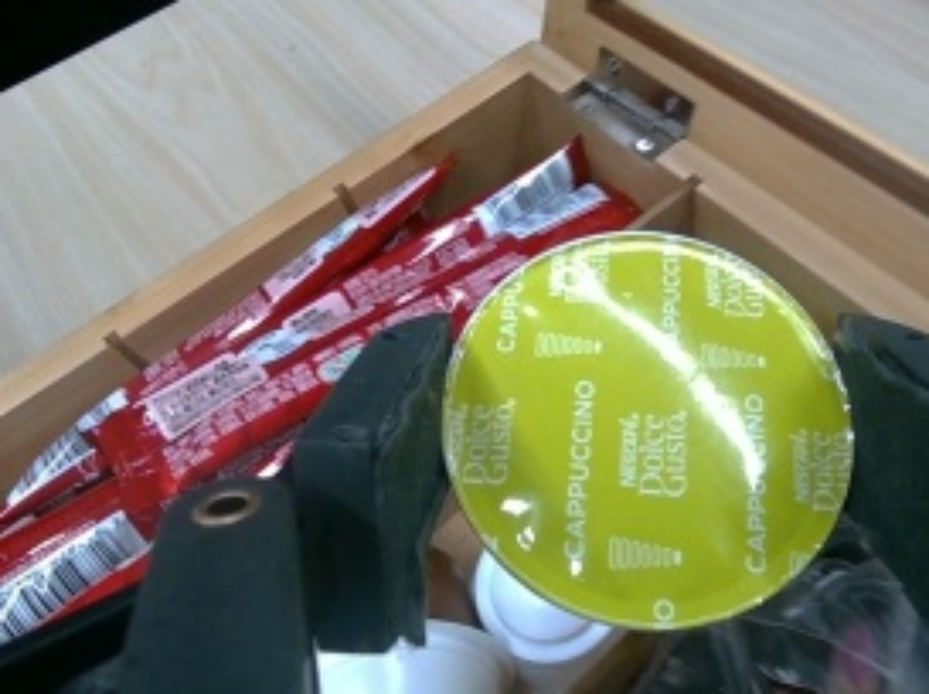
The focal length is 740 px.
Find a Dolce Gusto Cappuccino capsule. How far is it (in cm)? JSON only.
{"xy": [651, 440], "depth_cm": 8.4}
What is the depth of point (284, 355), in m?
0.17
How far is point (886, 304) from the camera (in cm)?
16.8
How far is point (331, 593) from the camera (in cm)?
6.8
